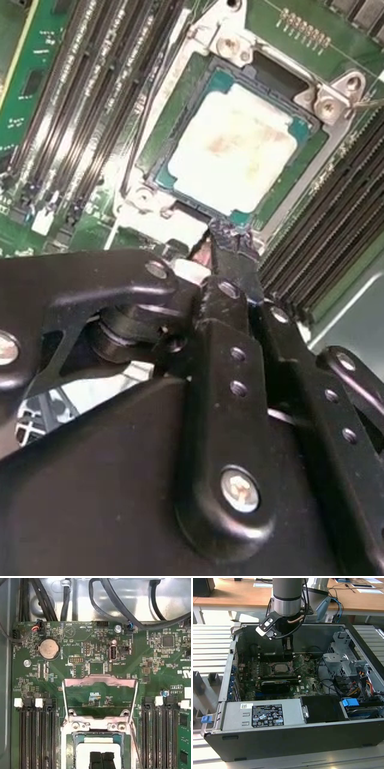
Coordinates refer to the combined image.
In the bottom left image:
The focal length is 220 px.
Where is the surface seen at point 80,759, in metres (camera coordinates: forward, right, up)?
(0.214, -0.015, -0.084)

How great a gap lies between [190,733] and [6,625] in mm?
203

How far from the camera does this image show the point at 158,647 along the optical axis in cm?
22.8

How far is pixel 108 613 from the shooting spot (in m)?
0.244

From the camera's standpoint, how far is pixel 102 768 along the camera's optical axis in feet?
0.418

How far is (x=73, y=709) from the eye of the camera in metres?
0.225

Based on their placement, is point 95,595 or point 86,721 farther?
point 95,595

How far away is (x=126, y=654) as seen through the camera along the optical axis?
0.228 metres

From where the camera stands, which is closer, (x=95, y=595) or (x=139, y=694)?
(x=139, y=694)

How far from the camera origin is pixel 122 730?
0.216 m

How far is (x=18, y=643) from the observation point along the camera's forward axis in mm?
229

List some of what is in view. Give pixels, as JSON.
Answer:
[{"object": "cpu cover", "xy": [101, 679]}]

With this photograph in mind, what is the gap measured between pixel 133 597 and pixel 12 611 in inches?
5.20

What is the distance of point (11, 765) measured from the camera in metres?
0.222

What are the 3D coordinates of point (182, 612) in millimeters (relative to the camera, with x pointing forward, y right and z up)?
(244, 96, 68)

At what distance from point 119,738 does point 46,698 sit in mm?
82

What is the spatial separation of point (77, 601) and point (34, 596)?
49mm
